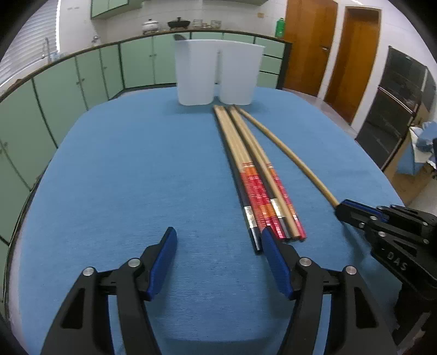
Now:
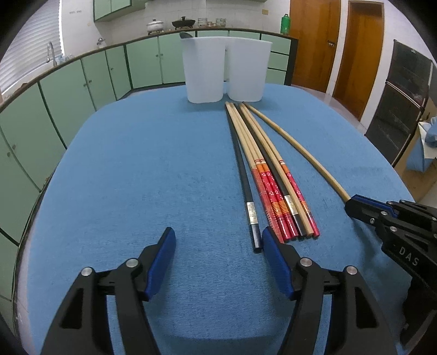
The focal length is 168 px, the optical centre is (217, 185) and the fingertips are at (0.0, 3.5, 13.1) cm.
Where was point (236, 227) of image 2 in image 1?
[222, 229]
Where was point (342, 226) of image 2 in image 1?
[330, 230]
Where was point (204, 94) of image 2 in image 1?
[194, 96]
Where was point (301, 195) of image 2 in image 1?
[288, 199]
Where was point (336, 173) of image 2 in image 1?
[324, 177]
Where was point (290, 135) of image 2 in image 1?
[278, 139]
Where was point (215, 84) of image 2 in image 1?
[206, 87]
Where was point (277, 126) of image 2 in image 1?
[266, 129]
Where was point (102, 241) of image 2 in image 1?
[91, 242]
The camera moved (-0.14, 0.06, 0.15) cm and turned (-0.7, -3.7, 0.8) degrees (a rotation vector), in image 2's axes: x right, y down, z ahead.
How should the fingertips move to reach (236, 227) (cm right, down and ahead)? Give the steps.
Match in image 1: (222, 229)
Lens distortion: small
Corrected for the turn = (222, 229) rotated by (0.7, 3.7, -0.8) degrees = (233, 227)
Parallax in x = 233 - 236 = -3 px, too small to triangulate
Depth ≈ 13.0 cm
Right of the camera ≈ 1.5 cm
Down from the camera ≈ 3.4 cm
From the fingertips = (right, down, depth) - fingertips = (1.5, 3.4, 13.0) - (0.0, 3.5, 13.1) = (1.5, -0.1, -0.1) cm
Between the fingers? yes
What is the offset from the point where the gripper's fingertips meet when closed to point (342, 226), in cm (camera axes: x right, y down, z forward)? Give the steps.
Match in image 1: (330, 230)
Lens distortion: too large to triangulate
Depth ≈ 12.7 cm
Right of the camera ≈ 12.2 cm
Down from the camera ≈ 4.0 cm
From the fingertips = (right, down, depth) - fingertips = (12.2, 4.0, 12.7) - (0.0, 3.5, 13.1) = (12.2, 0.5, -0.4) cm
Between the fingers? no
